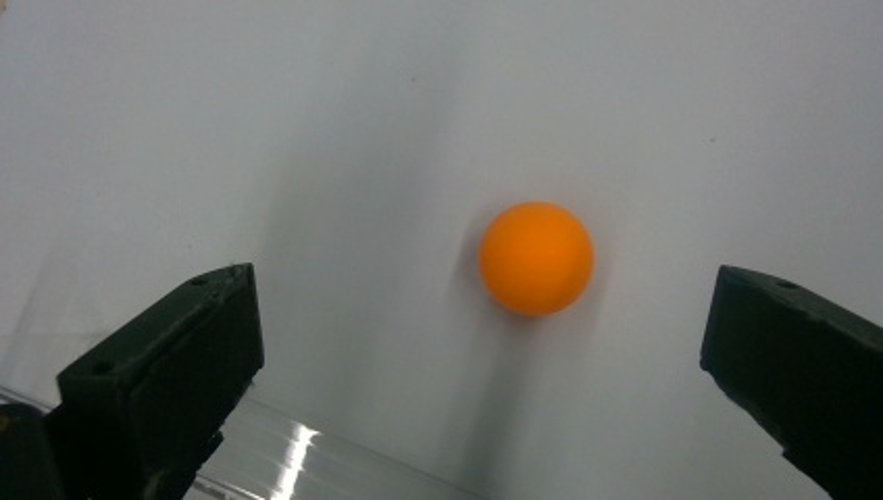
Width-wise, the ball comes in at 0.040 metres.
The estimated depth of the ball from the camera is 0.150 metres.
